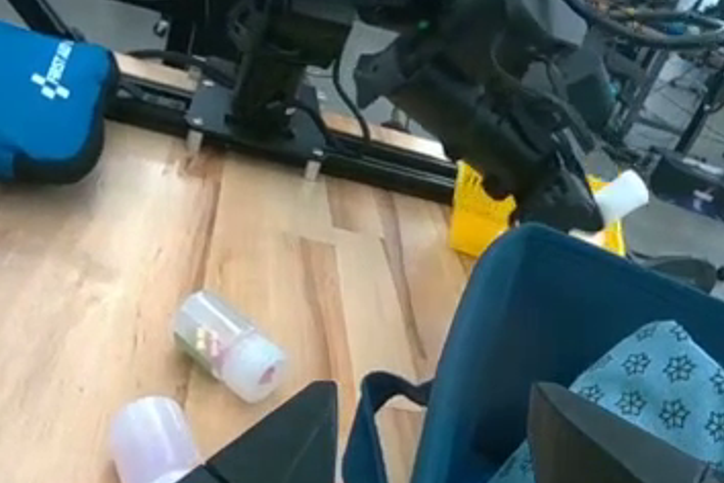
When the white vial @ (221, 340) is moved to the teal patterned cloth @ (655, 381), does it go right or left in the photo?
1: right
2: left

1

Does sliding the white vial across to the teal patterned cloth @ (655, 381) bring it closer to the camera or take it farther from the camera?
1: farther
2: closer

2

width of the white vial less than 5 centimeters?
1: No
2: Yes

2

